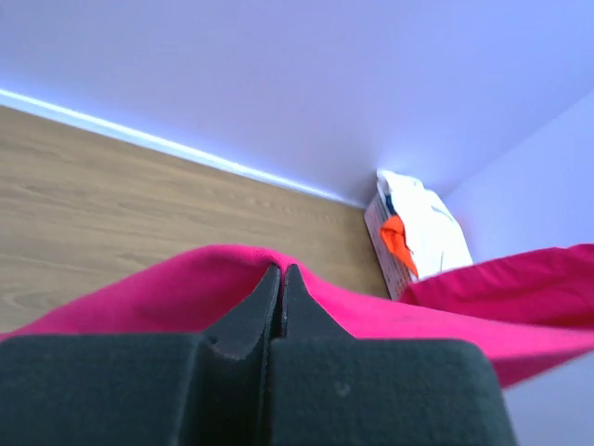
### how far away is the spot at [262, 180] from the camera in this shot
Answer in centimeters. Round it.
79 cm.

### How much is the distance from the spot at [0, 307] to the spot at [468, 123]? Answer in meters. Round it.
Approximately 0.86 m.

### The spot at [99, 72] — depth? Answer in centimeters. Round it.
That's 57 cm.

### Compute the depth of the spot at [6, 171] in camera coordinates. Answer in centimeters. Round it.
The camera is 50 cm from the spot at [6, 171].

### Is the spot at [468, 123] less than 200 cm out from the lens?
yes

